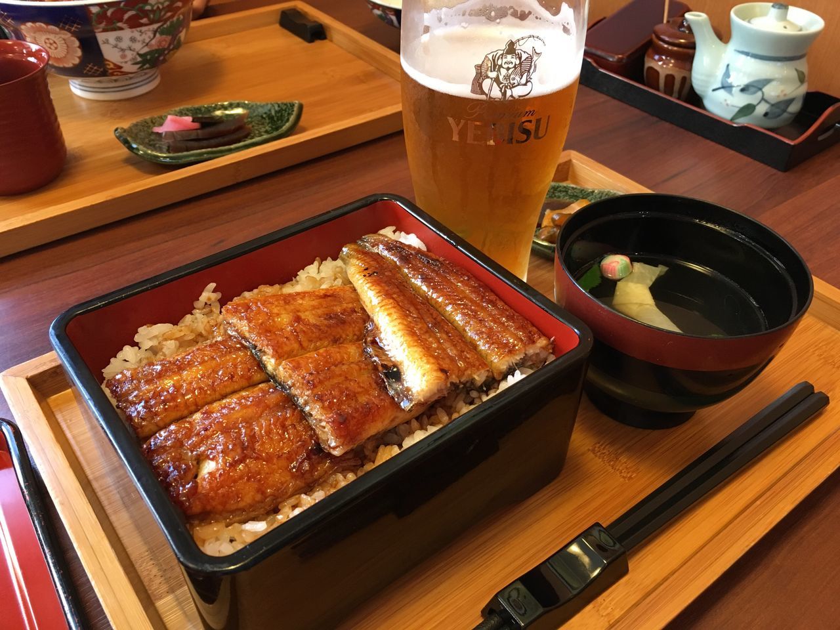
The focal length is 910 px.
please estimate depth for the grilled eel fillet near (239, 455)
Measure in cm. Looks like 33.6cm.
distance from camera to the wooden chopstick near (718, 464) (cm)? The camera is 38.1cm from the wooden chopstick near (718, 464).
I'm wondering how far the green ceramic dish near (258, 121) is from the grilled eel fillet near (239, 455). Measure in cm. I'd say 33.8cm.
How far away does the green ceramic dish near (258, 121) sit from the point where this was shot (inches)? The camera is 24.3in from the green ceramic dish near (258, 121).
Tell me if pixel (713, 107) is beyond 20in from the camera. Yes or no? yes
